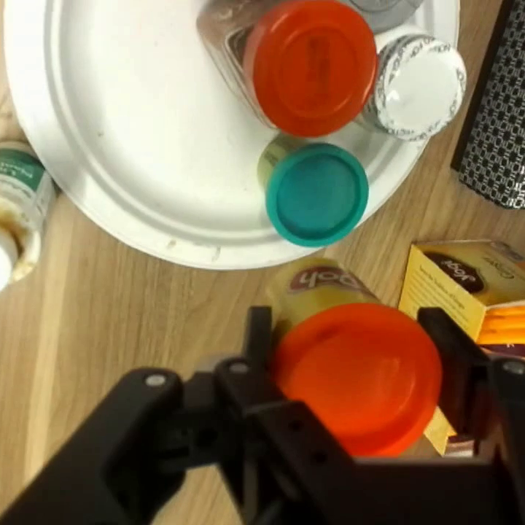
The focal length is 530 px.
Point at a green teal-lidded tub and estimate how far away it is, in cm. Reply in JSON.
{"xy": [317, 195], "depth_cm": 25.9}
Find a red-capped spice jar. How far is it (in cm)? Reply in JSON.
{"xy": [311, 66], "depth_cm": 17.4}
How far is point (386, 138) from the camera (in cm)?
29.6
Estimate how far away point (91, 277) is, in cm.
31.3
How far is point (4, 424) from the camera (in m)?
0.35
